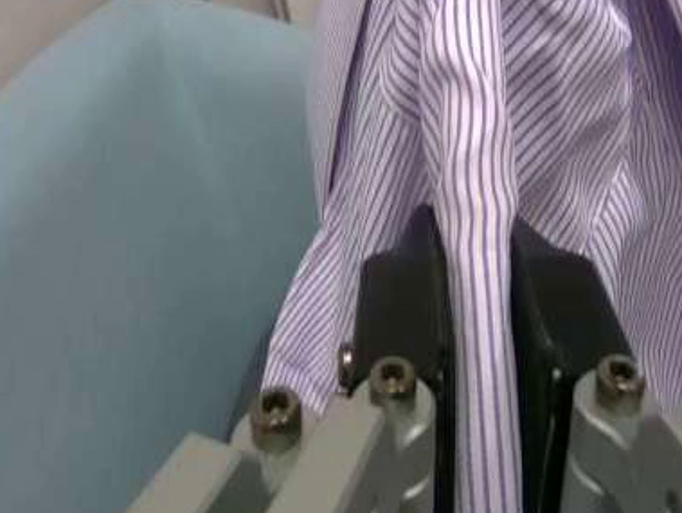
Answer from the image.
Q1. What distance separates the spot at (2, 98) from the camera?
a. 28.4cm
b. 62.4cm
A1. b. 62.4cm

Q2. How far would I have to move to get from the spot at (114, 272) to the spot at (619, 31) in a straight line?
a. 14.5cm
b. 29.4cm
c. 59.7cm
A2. c. 59.7cm

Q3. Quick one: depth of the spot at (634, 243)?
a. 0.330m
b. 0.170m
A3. b. 0.170m

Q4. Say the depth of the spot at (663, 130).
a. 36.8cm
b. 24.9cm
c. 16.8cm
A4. c. 16.8cm

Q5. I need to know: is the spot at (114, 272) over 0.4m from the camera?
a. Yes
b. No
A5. a. Yes

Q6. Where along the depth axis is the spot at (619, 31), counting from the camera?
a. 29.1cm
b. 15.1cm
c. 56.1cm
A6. b. 15.1cm

